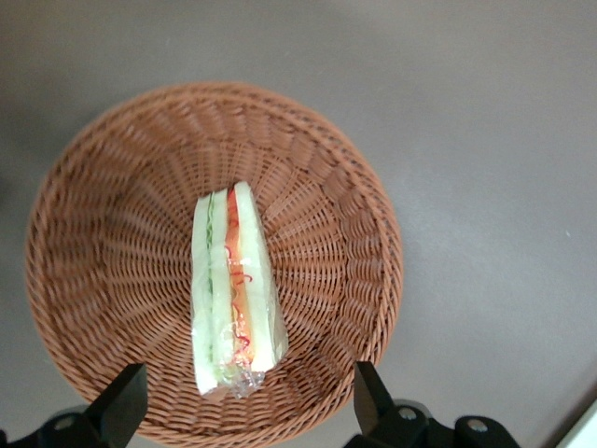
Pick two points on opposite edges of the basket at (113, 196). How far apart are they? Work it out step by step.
Physical size: about 29.0 cm
Edges: (26, 265), (401, 265)
Apparent size = 401 - 26 = 375 px
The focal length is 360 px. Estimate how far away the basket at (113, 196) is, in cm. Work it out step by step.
Depth = focal length * physical size / apparent size = 360 * 29.0 / 375 = 27.8 cm
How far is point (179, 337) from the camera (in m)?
0.330
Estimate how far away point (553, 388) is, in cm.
35.1
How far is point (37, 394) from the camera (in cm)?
34.5
